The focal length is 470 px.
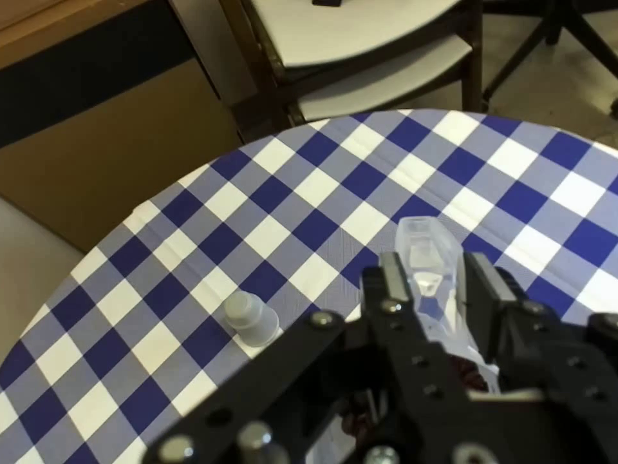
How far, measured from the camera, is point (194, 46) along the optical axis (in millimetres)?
1133

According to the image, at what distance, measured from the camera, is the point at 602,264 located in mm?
464

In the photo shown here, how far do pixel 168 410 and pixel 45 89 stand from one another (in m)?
0.805

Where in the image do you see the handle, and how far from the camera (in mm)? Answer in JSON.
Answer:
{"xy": [424, 254], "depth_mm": 176}

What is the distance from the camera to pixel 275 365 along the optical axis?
103 millimetres

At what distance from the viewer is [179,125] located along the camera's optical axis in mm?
1191

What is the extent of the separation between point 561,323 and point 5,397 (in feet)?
2.065

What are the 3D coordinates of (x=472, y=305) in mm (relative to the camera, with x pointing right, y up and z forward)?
(56, -25, 157)

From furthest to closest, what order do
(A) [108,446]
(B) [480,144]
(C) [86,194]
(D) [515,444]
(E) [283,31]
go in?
1. (C) [86,194]
2. (E) [283,31]
3. (B) [480,144]
4. (A) [108,446]
5. (D) [515,444]

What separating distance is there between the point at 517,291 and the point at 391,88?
1.036 meters

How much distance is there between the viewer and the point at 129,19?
3.173 feet

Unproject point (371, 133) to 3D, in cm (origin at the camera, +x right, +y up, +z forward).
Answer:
(8.3, 13.1, 62.4)

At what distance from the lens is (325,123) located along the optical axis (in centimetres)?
65.3

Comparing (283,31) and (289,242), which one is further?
(283,31)

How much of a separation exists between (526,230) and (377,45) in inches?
25.91

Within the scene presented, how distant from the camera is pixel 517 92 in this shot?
1.517 m

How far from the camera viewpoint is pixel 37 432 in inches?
21.06

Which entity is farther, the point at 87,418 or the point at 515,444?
the point at 87,418
